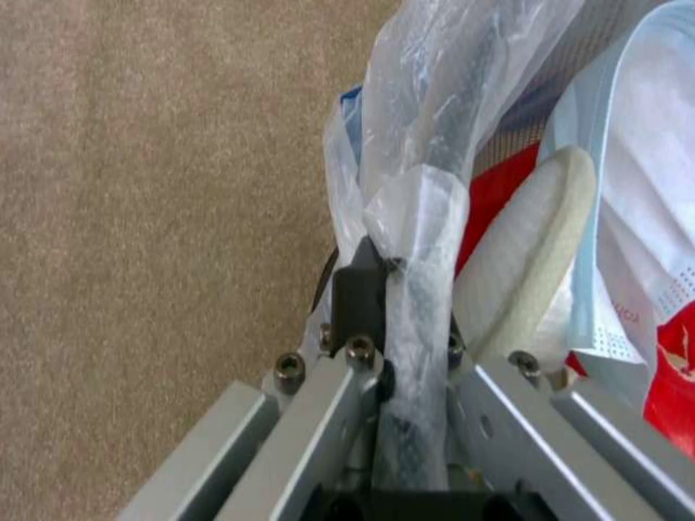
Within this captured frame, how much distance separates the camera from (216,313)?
1.208 feet

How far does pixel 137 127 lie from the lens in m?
0.387

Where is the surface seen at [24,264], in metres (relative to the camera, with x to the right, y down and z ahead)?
(-0.309, 0.001, 0.336)

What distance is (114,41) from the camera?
399 millimetres

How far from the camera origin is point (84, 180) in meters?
0.364

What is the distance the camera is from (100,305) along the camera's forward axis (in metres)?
0.344

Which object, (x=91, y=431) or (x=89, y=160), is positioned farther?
(x=89, y=160)

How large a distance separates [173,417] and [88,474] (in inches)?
2.99

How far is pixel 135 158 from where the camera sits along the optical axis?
0.380 m

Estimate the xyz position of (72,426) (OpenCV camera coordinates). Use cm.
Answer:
(-24.9, 11.2, 31.9)

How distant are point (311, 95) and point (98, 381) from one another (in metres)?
0.328

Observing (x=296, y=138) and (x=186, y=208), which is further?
(x=296, y=138)

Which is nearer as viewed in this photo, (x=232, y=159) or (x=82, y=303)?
(x=82, y=303)

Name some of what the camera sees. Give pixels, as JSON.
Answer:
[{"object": "trash bin", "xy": [427, 144]}]

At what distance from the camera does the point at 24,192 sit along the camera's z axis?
1.144ft

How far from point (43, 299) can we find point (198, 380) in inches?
6.13

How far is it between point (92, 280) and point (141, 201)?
0.075 meters

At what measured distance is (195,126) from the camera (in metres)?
0.402
